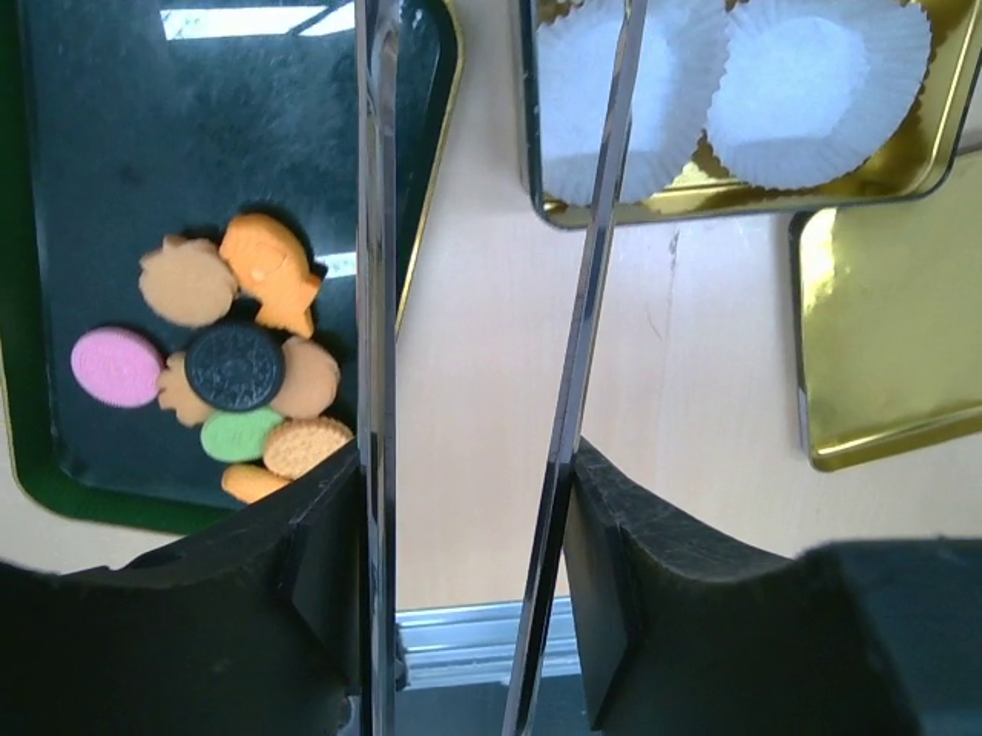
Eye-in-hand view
### Can you tell me whether the round dotted cookie near 301,443 or the white paper cup near 823,77 is farther from the gripper's fingertips?
1. the white paper cup
2. the round dotted cookie
1.

### Which is the farther of the gold tin near 887,276 and the black tray near 158,134 from the gripper's fingertips?
1. the gold tin
2. the black tray
1.

